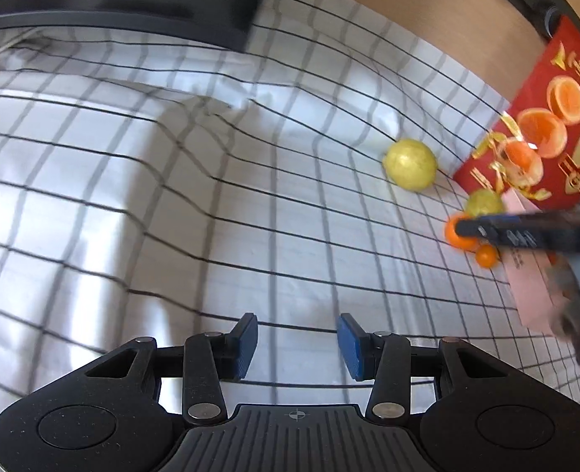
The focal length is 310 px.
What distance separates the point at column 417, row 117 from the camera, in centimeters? Estimated at 37.4 cm.
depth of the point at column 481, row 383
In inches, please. It's about 2.4 in away.
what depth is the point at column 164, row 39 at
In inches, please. That's 11.0 in.
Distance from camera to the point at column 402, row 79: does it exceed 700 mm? No.
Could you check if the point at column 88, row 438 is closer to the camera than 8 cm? Yes.
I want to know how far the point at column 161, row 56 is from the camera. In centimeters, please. Close to 29.0 cm.
